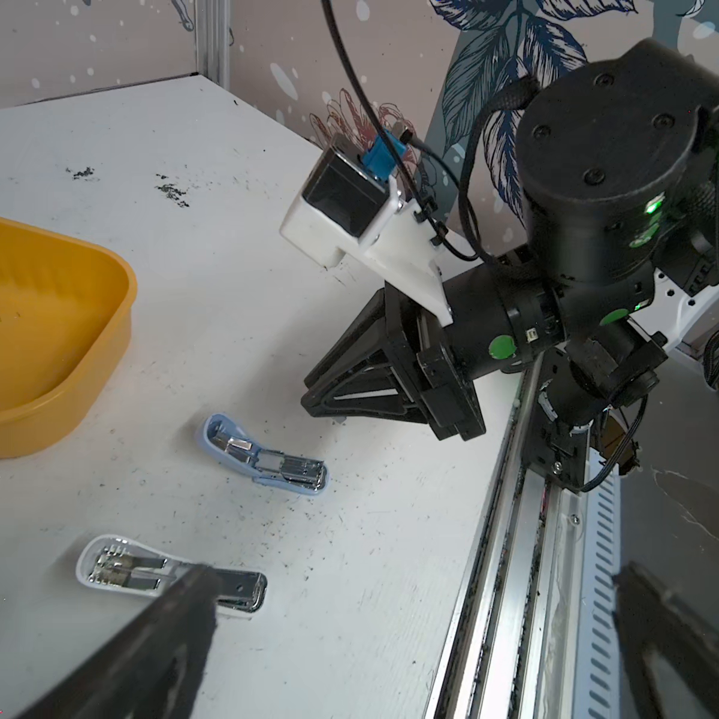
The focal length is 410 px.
The lateral correction needed for the yellow tray at (11,390) is to the left.
